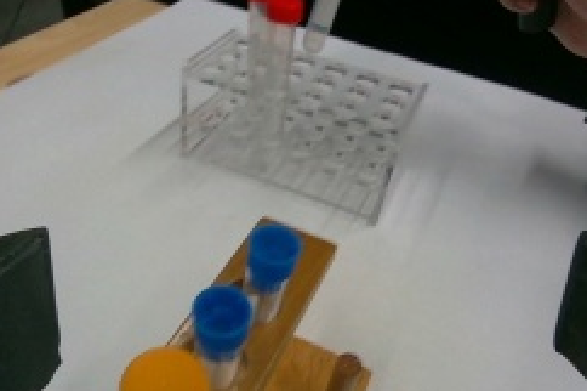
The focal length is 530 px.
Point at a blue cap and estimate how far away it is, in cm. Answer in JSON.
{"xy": [224, 309], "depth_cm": 14.4}
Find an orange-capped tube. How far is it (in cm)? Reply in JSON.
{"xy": [166, 384], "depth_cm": 12.0}
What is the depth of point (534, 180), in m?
0.419
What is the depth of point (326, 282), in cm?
31.9
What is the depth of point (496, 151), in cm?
44.6
